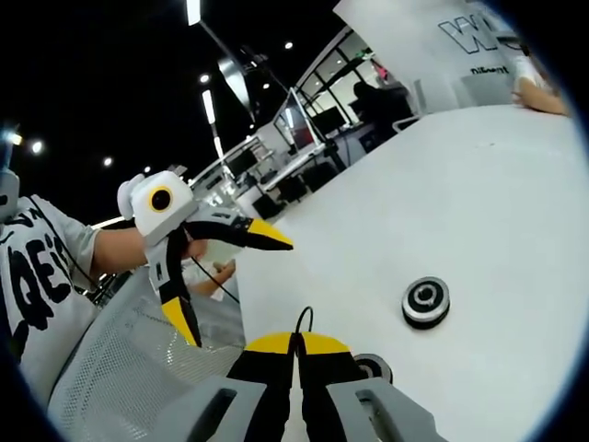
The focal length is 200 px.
Okay, how far behind the surface at x=307, y=309 does the surface at x=395, y=167 sit?
A) 303mm
B) 130mm
C) 198mm
Answer: C
the surface at x=439, y=106 vs the surface at x=364, y=310, which is further away
A) the surface at x=364, y=310
B) the surface at x=439, y=106
Answer: B
Which lies at the greater depth: the surface at x=375, y=248 or the surface at x=273, y=122?
A) the surface at x=273, y=122
B) the surface at x=375, y=248
Answer: A
How far into the scene is the surface at x=353, y=243, counting from the camera?
A) 279mm
B) 154mm
C) 47mm
D) 85mm
Answer: A
How far is the surface at x=375, y=248 to the surface at x=395, y=167?
A) 146mm
B) 294mm
Answer: B
How far apart are the surface at x=353, y=243 and the surface at x=364, y=310 in real space, point to point?
A) 193mm
B) 123mm
Answer: B
